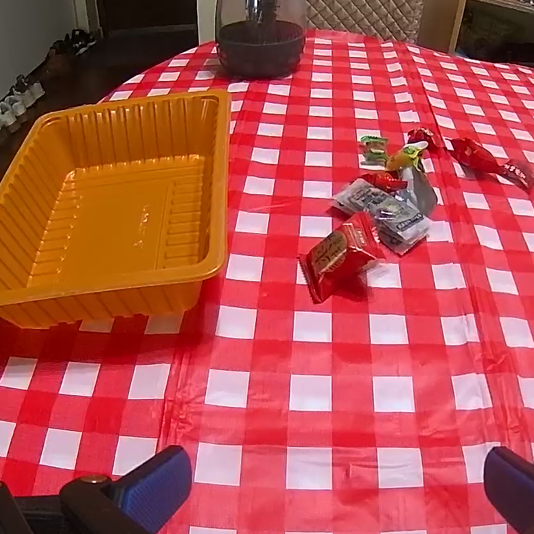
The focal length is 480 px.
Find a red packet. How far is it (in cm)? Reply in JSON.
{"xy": [352, 247], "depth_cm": 35.5}
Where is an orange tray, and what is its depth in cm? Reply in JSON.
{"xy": [104, 221], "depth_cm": 41.1}
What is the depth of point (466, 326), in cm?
36.9
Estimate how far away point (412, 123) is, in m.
0.556
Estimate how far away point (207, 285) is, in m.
0.372
